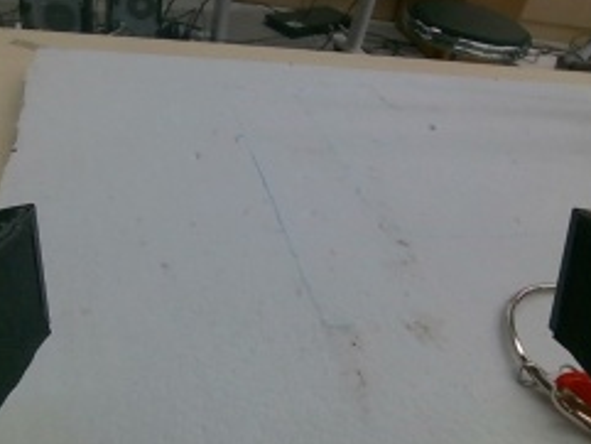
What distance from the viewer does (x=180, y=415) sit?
17.7 centimetres

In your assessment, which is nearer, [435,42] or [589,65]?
[435,42]

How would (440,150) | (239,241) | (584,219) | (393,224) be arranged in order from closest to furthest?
(584,219) < (239,241) < (393,224) < (440,150)

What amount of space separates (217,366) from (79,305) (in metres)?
0.059

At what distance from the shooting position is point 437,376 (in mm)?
216

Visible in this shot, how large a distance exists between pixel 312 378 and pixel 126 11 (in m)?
1.544

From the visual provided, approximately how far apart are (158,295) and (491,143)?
0.905ft

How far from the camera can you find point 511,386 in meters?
0.221

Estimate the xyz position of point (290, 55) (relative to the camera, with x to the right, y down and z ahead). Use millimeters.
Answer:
(-5, -148, 468)

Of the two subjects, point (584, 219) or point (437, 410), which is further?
point (437, 410)

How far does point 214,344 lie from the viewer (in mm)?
201

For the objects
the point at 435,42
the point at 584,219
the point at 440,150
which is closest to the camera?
the point at 584,219

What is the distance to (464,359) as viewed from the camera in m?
0.226

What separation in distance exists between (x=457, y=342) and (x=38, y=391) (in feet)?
0.539

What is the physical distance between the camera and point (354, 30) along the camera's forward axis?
206.9 centimetres

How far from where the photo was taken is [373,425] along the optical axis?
19.2 cm

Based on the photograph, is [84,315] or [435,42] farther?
[435,42]

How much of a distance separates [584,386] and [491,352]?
3.5 cm

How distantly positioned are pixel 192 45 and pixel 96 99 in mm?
150

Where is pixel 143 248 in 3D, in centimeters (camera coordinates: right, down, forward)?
(-6.8, 1.2, 23.1)

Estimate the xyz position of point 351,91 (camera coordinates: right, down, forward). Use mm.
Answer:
(42, -99, 407)

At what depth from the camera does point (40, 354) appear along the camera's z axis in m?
0.180

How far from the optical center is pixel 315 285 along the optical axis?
0.239m
